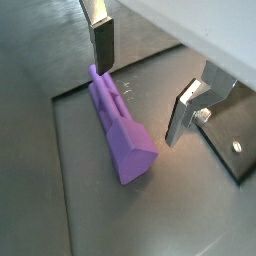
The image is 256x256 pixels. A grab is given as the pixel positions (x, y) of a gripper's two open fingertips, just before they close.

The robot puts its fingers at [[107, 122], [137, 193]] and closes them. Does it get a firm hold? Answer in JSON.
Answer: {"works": true}

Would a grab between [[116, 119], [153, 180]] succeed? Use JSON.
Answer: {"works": true}

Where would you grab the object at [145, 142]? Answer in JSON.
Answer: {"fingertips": [[124, 189], [138, 115]]}

